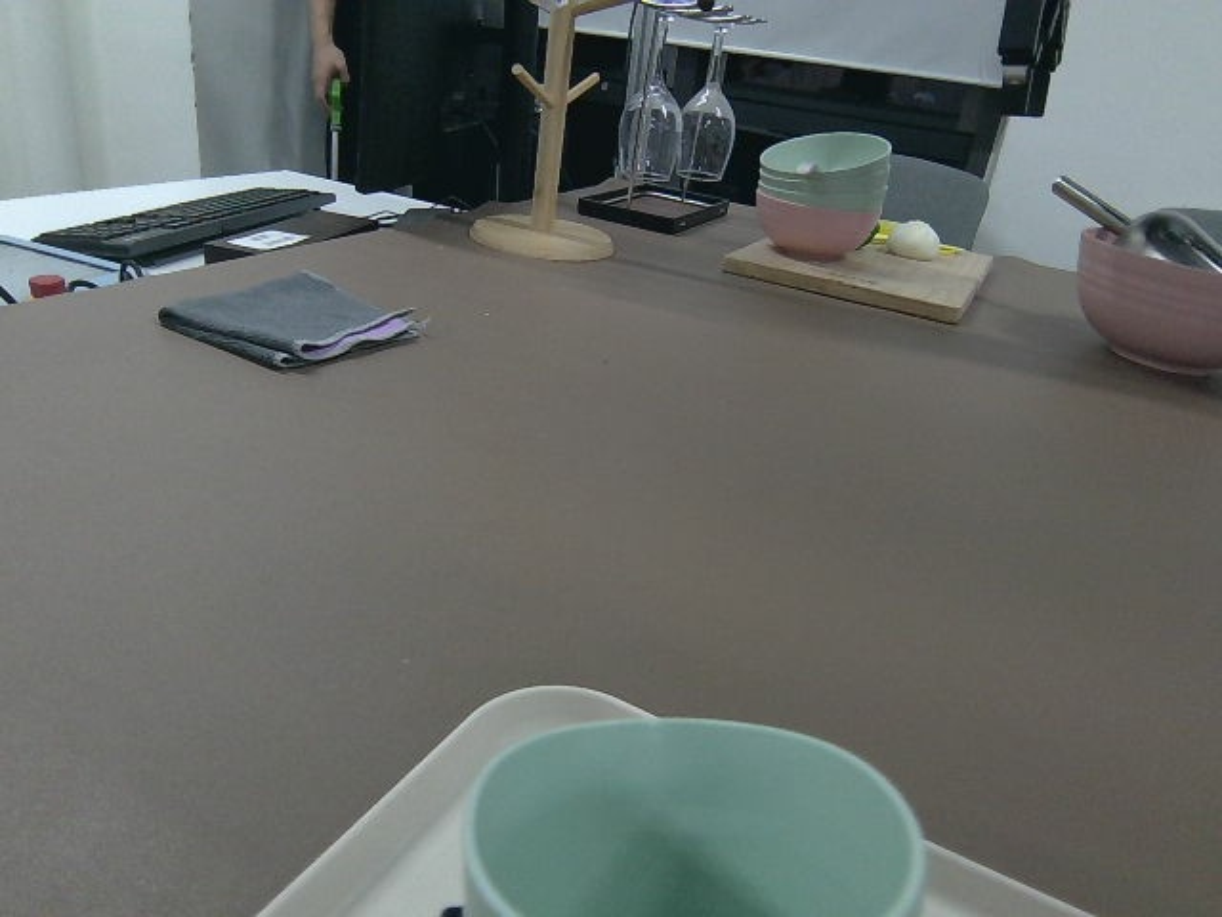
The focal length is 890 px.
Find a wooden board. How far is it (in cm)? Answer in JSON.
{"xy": [936, 287], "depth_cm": 89.0}
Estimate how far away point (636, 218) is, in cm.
106.4
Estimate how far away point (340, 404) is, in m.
0.501
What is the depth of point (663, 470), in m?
0.474
